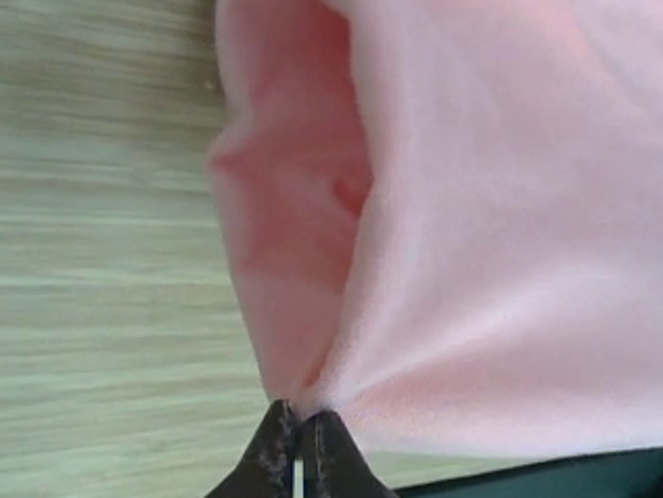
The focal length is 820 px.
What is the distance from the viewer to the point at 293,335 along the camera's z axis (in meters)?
0.162

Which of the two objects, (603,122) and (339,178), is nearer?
(339,178)

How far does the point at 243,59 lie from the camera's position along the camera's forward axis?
0.195 metres

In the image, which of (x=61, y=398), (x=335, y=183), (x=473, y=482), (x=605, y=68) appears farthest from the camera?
(x=473, y=482)

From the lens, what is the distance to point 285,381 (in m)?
0.153

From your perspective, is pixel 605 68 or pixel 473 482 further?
pixel 473 482

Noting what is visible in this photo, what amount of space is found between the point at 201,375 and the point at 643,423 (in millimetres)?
128

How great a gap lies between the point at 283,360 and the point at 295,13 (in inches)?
3.40

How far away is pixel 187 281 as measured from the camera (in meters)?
0.227

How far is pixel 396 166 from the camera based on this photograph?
0.179 m

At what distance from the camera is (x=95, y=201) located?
0.201 m

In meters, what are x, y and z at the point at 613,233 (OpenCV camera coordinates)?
(0.084, -0.004, 0.245)

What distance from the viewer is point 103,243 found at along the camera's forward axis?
20.8 cm

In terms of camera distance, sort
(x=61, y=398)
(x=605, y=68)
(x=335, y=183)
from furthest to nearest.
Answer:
(x=605, y=68), (x=61, y=398), (x=335, y=183)

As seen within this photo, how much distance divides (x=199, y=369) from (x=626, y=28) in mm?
164

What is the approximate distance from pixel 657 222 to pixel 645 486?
264mm

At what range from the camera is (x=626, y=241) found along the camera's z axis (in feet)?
0.810

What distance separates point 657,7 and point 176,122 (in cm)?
15.2

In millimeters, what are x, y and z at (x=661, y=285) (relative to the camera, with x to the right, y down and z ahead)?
(101, 11, 251)

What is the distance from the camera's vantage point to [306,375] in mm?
151

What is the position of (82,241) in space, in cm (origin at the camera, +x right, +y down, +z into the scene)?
(-6.2, -0.2, 20.4)

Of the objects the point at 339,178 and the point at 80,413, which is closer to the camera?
the point at 339,178
